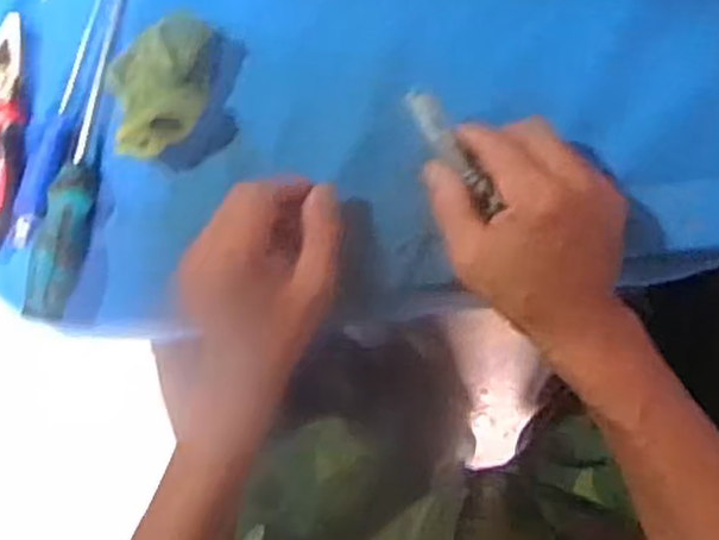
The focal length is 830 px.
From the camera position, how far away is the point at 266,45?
1.797 ft

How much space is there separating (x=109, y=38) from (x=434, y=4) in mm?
218

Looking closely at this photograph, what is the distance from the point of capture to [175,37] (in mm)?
522

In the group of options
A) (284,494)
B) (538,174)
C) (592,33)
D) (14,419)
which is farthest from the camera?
(14,419)

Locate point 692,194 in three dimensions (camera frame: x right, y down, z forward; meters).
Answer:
(0.199, -0.045, 0.488)

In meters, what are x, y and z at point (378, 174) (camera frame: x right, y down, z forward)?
(0.012, -0.060, 0.517)

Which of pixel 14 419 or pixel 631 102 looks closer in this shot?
pixel 631 102

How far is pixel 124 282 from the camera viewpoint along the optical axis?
56.0cm

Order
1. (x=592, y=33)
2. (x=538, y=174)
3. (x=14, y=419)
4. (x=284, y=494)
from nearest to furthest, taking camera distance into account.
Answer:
1. (x=538, y=174)
2. (x=592, y=33)
3. (x=284, y=494)
4. (x=14, y=419)

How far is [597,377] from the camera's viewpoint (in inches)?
17.76

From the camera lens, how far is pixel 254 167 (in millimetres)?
540

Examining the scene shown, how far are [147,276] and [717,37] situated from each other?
0.388 metres

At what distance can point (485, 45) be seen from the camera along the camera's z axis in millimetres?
511

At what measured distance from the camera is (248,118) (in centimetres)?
54.6

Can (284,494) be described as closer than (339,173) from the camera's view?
No

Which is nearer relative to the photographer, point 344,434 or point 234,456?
point 234,456

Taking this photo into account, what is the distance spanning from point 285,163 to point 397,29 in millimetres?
111

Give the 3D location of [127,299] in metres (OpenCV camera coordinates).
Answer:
(-0.154, 0.019, 0.561)

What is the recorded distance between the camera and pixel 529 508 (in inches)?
22.93

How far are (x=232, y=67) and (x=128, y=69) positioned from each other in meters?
0.065

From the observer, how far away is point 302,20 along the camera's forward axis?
0.545m

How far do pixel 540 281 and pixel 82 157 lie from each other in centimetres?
31.1
